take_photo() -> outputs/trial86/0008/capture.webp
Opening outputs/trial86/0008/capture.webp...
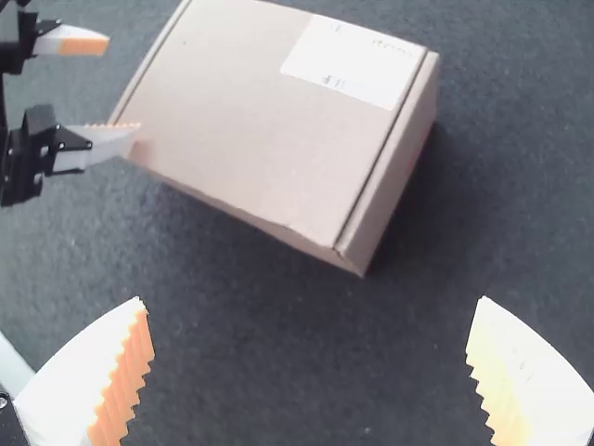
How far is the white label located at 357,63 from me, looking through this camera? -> Around 264 millimeters
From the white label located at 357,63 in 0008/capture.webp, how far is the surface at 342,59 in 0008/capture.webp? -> Around 10 millimeters
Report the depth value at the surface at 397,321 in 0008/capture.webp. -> Around 322 millimeters
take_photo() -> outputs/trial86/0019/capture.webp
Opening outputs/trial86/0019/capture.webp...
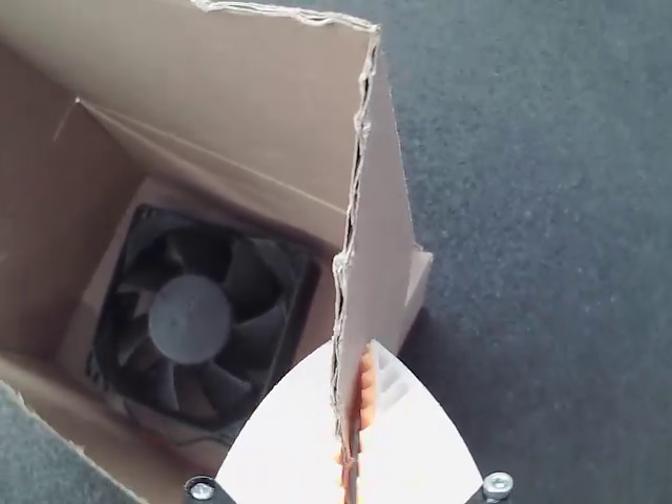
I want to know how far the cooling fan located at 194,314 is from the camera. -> Around 250 millimeters
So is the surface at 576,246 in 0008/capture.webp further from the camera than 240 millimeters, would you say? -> Yes
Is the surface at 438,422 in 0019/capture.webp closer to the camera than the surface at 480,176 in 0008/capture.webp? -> Yes
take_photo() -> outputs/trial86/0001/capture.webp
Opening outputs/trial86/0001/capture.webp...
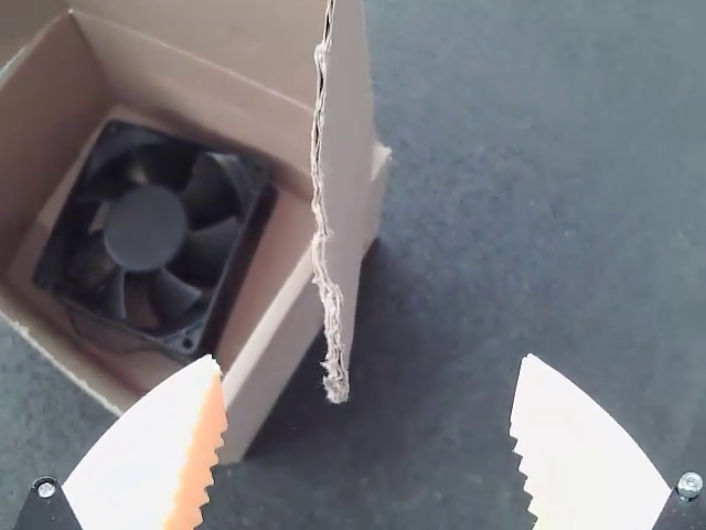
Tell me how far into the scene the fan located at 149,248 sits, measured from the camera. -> Around 251 millimeters
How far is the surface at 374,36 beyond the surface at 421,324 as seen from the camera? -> Around 49 millimeters
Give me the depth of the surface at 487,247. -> Around 291 millimeters
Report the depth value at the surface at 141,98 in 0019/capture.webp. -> Around 183 millimeters
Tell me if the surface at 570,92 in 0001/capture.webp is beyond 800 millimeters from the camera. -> No
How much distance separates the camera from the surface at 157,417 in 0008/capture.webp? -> Around 344 millimeters
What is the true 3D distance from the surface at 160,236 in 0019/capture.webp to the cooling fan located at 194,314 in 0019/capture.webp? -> Around 43 millimeters
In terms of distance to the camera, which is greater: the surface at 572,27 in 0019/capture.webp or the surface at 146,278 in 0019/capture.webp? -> The surface at 572,27 in 0019/capture.webp
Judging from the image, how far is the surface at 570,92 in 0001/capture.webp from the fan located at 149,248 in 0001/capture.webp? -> Around 246 millimeters
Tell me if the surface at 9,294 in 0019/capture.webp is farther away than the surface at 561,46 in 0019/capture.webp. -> No
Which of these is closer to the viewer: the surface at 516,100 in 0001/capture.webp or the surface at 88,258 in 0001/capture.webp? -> The surface at 88,258 in 0001/capture.webp
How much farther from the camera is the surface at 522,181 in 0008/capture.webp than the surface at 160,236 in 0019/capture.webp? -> 60 millimeters
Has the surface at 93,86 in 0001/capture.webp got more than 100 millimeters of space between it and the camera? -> Yes
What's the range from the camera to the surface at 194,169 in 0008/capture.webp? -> Around 280 millimeters
